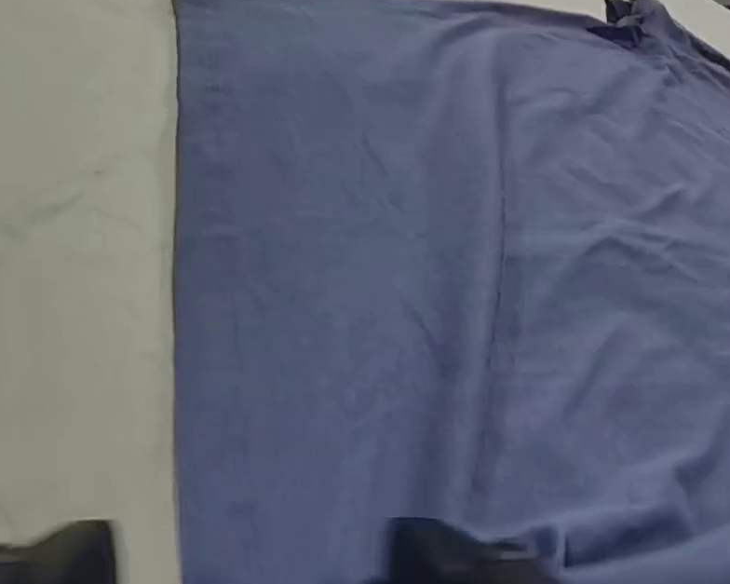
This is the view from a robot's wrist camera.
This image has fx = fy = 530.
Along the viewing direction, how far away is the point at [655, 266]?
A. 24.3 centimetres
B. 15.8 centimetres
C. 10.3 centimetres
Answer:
A. 24.3 centimetres
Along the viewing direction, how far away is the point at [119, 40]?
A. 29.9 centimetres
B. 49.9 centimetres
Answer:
A. 29.9 centimetres
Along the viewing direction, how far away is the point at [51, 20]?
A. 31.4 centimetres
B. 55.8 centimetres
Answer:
A. 31.4 centimetres
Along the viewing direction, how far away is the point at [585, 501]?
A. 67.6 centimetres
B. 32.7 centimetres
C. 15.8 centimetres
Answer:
C. 15.8 centimetres
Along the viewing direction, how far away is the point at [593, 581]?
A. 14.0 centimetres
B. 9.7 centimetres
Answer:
A. 14.0 centimetres
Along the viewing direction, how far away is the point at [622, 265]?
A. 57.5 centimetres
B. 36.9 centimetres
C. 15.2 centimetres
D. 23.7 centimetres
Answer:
D. 23.7 centimetres
